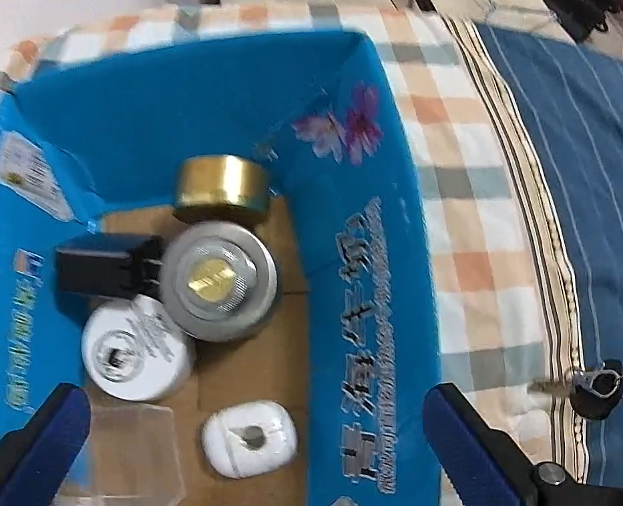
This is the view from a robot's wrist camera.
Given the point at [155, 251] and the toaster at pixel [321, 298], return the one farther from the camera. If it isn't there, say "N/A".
N/A
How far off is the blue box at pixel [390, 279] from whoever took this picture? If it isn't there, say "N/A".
184 millimetres
